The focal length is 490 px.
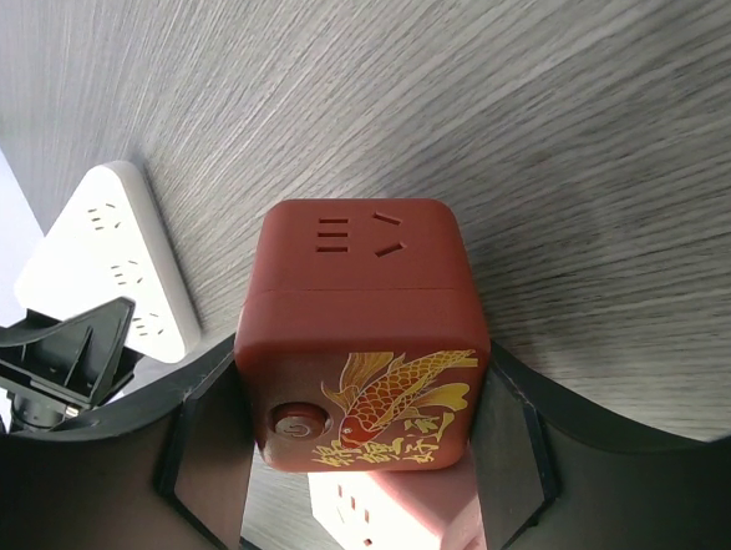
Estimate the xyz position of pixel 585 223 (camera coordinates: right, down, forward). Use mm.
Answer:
(58, -14, 127)

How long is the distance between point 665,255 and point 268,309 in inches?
3.74

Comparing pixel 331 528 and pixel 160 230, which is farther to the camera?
pixel 160 230

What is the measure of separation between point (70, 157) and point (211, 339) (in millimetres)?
271

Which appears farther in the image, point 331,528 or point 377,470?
point 331,528

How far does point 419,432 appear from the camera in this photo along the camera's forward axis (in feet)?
0.390

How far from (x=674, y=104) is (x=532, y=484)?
0.277 ft

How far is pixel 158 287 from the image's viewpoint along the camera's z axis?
342 mm

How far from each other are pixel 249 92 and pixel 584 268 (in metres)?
0.162

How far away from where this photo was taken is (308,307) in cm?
10.6

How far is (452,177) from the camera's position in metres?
0.154

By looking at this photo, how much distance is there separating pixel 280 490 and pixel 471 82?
1.210 feet

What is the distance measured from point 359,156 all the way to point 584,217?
0.087m

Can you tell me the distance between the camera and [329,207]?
0.135 metres

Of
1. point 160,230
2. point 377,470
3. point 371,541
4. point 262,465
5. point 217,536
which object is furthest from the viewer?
point 262,465

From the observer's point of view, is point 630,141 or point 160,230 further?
point 160,230

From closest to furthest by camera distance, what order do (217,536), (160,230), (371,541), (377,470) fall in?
(217,536) < (377,470) < (371,541) < (160,230)

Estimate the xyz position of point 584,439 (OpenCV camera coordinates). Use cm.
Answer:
(2.8, 2.1, 6.2)

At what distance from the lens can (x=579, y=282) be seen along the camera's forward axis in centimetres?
13.5

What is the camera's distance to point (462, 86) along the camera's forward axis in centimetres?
13.9

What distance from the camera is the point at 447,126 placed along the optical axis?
5.84 inches

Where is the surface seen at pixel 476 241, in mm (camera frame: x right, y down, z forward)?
(36, -11, 157)

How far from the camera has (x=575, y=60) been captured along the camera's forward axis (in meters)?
0.114
